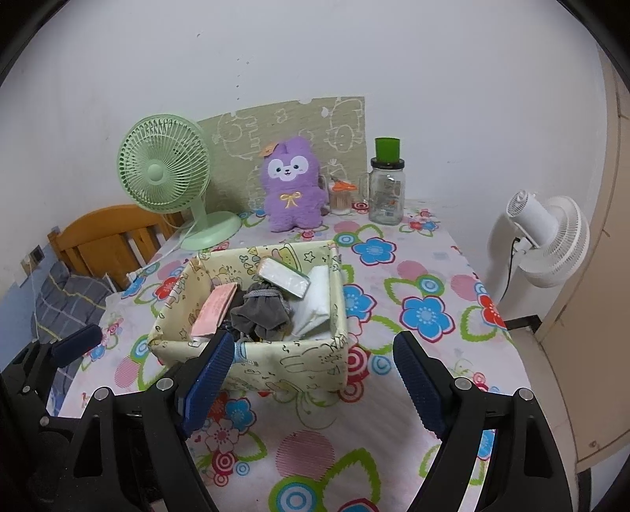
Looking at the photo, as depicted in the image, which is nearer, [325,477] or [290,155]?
[325,477]

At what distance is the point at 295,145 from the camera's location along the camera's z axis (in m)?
0.517

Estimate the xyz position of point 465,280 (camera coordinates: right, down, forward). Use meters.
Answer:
(0.257, 0.018, 0.352)

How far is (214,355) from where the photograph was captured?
0.300ft

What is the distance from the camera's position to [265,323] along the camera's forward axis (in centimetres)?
22.9

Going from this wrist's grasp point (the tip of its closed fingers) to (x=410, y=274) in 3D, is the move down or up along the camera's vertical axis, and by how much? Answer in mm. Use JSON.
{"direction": "up", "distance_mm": 29}

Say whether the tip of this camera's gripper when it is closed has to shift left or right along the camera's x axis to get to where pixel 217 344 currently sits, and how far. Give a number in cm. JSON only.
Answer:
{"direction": "left", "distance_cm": 4.3}

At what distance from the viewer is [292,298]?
266 millimetres

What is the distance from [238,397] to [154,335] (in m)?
0.118

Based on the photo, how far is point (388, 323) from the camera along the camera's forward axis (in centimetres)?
30.9

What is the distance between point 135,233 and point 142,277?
352 mm

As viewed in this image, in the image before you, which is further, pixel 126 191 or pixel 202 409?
pixel 126 191

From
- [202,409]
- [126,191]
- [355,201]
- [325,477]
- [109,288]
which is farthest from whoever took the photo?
[109,288]

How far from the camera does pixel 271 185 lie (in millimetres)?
510

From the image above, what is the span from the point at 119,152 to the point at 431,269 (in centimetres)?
64.3

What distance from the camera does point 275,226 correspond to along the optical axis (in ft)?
1.741

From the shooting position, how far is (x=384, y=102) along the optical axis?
0.465 m

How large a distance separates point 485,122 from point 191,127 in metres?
0.715

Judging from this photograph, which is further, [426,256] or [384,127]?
[384,127]

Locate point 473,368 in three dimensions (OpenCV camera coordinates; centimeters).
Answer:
(19.6, 12.1, 23.1)

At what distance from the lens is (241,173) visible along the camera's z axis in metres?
0.597

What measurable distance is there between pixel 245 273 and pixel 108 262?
0.889 meters

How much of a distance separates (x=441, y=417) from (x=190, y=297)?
0.979 ft

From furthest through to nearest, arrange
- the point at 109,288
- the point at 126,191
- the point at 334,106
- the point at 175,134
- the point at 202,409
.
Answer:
the point at 109,288
the point at 334,106
the point at 126,191
the point at 175,134
the point at 202,409

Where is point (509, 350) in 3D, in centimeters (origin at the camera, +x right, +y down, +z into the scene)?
(26.5, 10.9, 23.4)

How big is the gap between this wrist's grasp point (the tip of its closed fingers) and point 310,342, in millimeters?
59

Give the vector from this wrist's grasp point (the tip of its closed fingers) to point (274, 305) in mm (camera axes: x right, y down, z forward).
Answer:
(-40, -1, 113)
